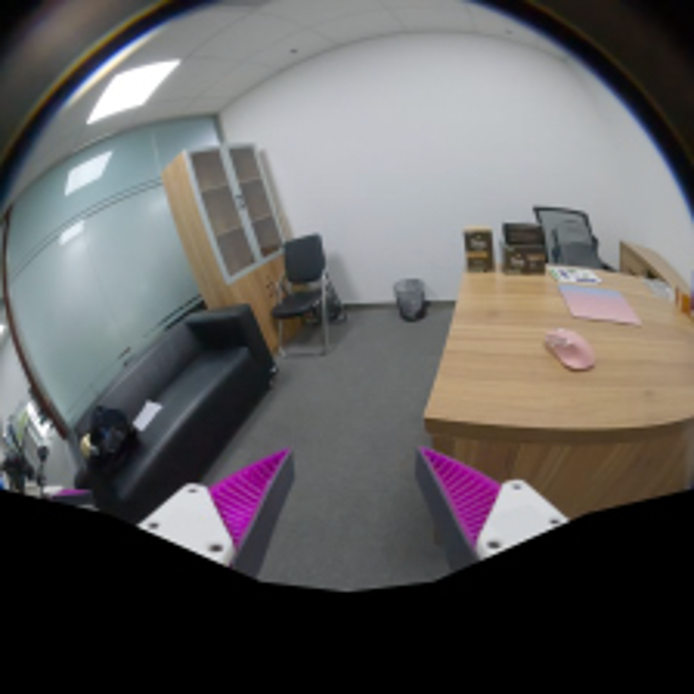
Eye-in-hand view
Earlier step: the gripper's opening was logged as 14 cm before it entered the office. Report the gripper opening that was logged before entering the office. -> The logged gripper opening was 14 cm.
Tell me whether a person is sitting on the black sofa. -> No, nobody is sitting on the black sofa.
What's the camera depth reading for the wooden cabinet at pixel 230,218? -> 5.8 feet
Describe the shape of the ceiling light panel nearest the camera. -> The ceiling light panel is rectangular.
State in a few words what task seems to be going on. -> Moving a gripper through an office
